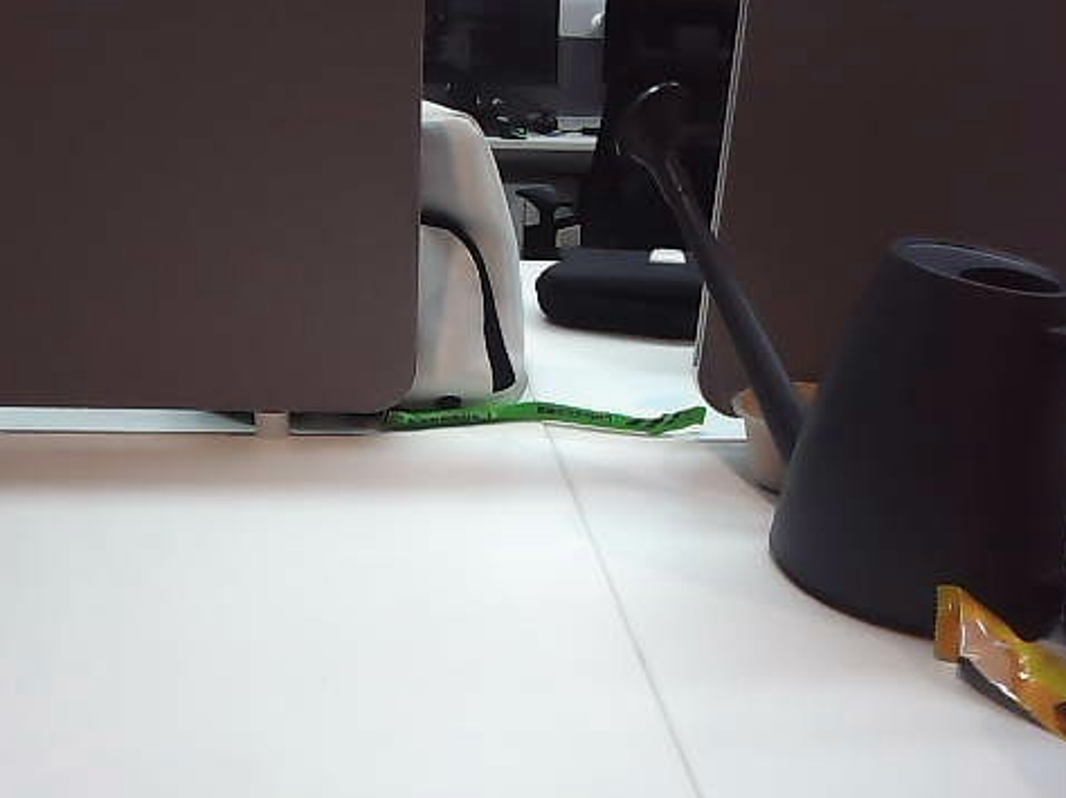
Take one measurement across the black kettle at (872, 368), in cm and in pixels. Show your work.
Real span ≈ 18.0 cm
Endpoints: (777, 560), (936, 240)
Apparent span = sqrt((936 - 777)^2 + (560 - 240)^2) = 357 px
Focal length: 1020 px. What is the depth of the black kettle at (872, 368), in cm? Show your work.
Distance = focal length * real span / apparent span = 1020 * 18.0 / 357 = 51.4 cm
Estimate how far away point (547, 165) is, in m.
3.640
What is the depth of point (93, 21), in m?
0.607
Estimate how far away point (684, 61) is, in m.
2.764
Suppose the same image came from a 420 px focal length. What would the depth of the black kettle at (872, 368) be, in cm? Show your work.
Distance = focal length * real span / apparent span = 420 * 18.0 / 357 = 21.2 cm
